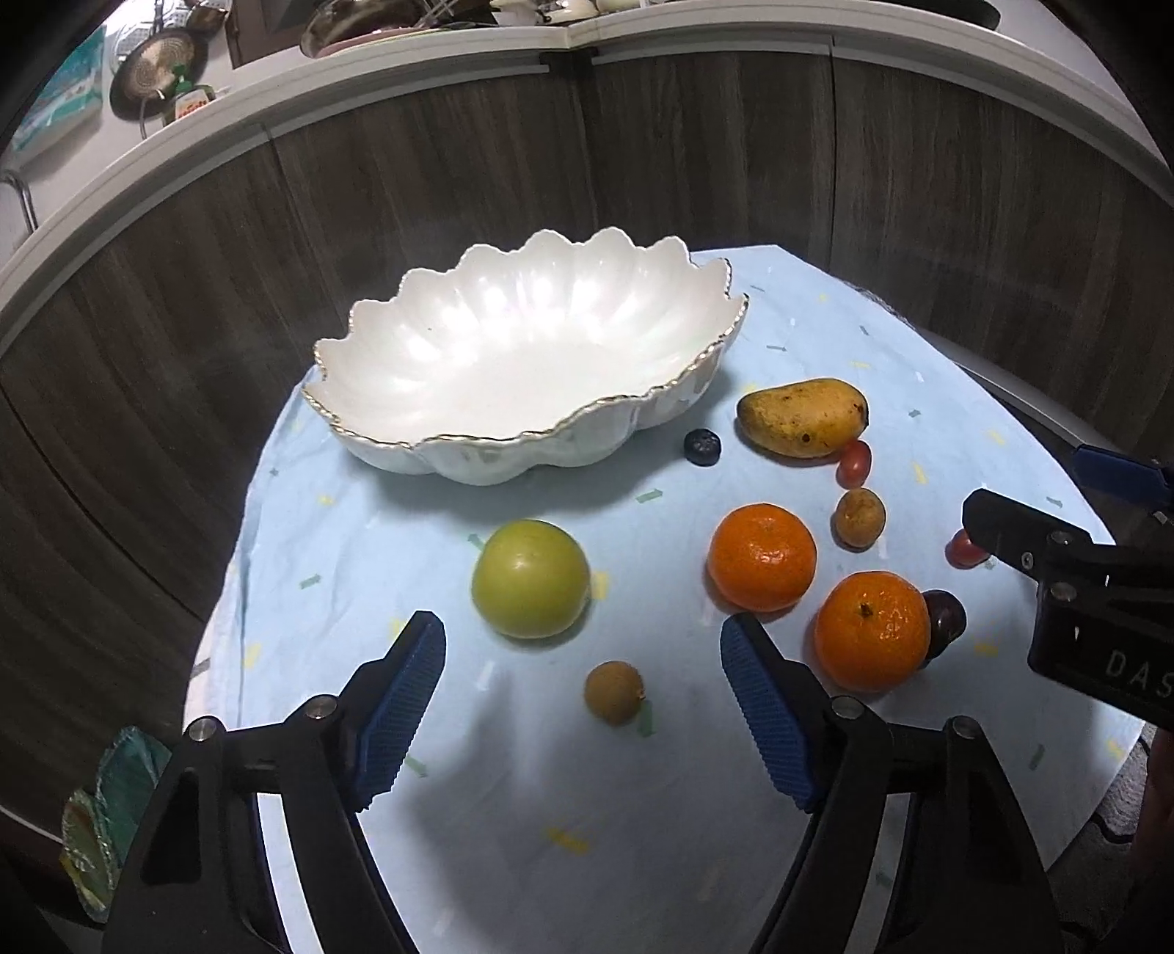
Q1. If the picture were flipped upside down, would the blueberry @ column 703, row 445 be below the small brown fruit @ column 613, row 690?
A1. yes

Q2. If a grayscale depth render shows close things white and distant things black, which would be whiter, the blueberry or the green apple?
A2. the green apple

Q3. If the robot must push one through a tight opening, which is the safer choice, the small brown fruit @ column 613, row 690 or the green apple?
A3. the small brown fruit

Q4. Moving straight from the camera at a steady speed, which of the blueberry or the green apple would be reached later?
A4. the blueberry

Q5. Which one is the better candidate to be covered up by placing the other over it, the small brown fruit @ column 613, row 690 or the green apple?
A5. the small brown fruit

